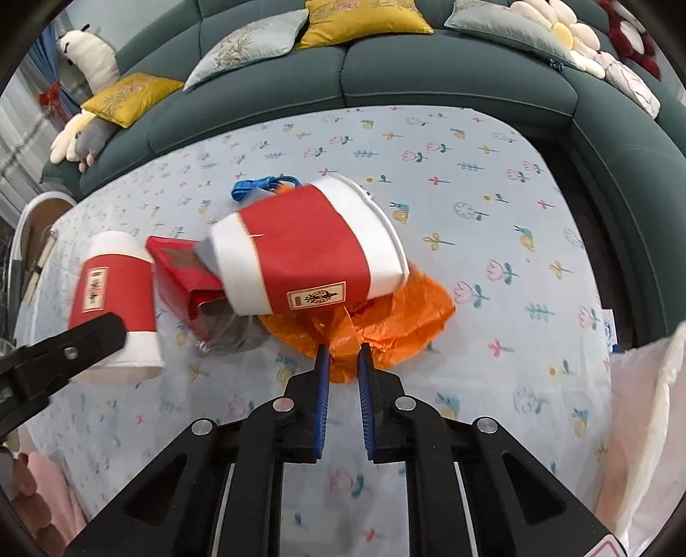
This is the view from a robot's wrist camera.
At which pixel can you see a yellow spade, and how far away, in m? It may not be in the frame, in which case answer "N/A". N/A
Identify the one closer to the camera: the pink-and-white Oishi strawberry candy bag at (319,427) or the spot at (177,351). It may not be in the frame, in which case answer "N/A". N/A
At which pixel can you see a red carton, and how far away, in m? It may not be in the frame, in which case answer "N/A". (185,278), 0.145 meters
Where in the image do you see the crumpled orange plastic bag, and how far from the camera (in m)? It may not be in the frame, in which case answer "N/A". (386,316), 0.135 meters
